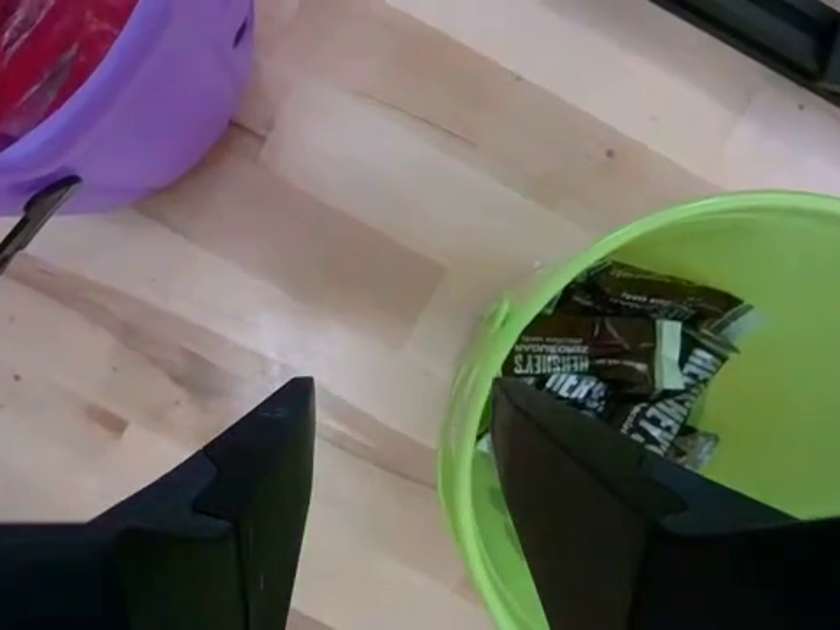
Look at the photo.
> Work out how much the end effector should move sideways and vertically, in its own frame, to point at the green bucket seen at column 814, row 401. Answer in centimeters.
14.9 centimetres right, 4.4 centimetres down
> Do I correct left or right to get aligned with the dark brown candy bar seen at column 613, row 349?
Right
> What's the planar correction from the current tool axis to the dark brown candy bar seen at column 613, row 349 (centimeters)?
9.0 centimetres right, 3.9 centimetres down
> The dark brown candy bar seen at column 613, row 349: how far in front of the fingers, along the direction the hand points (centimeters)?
11.4 centimetres
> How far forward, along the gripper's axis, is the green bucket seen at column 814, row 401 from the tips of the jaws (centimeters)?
8.0 centimetres
